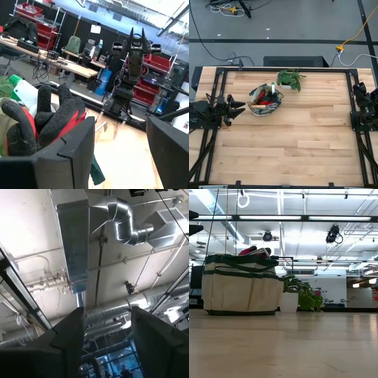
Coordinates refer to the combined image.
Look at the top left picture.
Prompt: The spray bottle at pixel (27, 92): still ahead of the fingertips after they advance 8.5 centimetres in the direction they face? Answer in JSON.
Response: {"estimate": true}

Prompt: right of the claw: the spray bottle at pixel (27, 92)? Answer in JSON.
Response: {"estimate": false}

